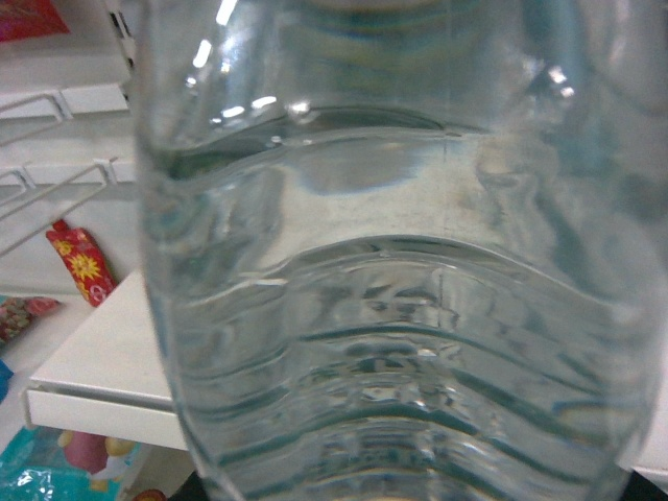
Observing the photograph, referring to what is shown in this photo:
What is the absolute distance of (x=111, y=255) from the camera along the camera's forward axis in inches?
28.36

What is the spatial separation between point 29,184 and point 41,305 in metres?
0.248

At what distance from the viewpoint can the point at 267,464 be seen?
89mm

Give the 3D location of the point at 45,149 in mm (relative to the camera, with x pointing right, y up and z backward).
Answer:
(-428, 158, -597)

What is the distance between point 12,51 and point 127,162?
180mm

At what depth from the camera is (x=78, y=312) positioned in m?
0.763

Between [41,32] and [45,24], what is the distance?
0.63 inches

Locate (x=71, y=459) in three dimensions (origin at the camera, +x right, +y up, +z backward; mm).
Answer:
(-318, -235, -487)

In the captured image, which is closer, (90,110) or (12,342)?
(90,110)

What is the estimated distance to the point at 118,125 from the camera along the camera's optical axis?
55.5 centimetres

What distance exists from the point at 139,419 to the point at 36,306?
23.60 inches

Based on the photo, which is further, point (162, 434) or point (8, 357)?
point (8, 357)

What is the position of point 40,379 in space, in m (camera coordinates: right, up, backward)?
(-0.235, -0.093, -0.322)

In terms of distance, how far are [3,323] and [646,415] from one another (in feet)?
2.871

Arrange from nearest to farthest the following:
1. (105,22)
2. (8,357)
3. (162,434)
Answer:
(162,434) < (105,22) < (8,357)

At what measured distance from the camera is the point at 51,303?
29.78 inches

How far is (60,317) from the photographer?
0.756 metres

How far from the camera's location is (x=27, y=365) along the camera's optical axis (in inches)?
26.46

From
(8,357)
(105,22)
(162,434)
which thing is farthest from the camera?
(8,357)

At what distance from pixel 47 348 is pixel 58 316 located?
0.264 ft

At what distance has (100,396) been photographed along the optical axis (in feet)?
1.007

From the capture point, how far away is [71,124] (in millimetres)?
567
